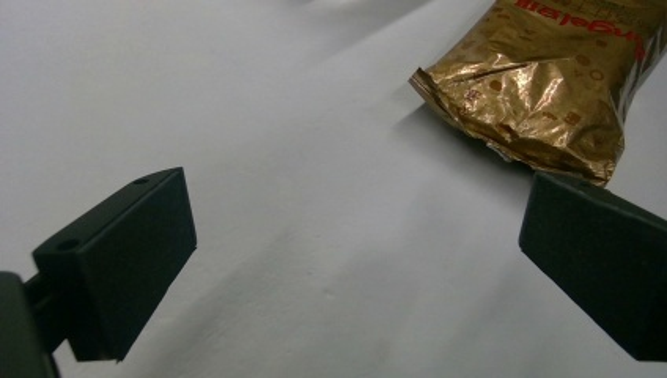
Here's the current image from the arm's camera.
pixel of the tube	Not in this picture.
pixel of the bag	x=543, y=85
